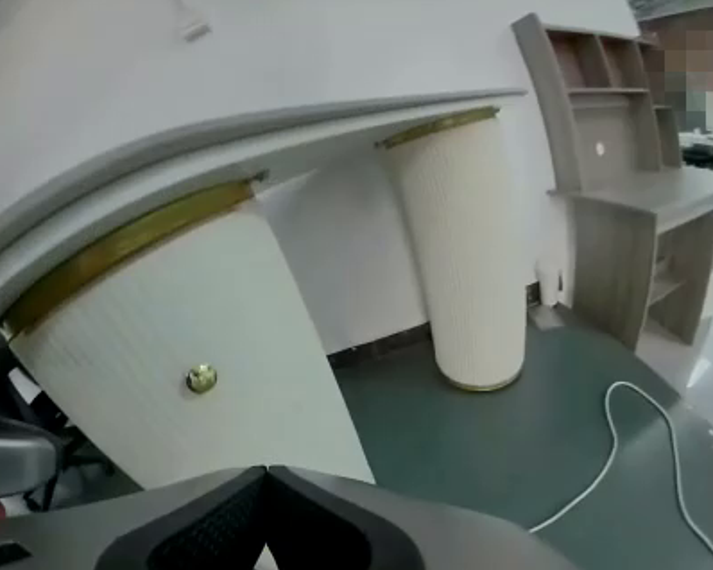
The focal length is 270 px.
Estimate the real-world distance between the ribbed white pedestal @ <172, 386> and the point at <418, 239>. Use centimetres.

Roughly 65.3 cm

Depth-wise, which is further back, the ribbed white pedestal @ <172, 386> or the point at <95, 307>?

The ribbed white pedestal @ <172, 386>

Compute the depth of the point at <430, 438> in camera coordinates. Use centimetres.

Roughly 67.4 cm

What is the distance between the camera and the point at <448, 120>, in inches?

Roughly 20.5 in

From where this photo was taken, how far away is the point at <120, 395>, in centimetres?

Roughly 15.3 cm

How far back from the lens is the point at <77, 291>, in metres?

Roughly 0.128 m

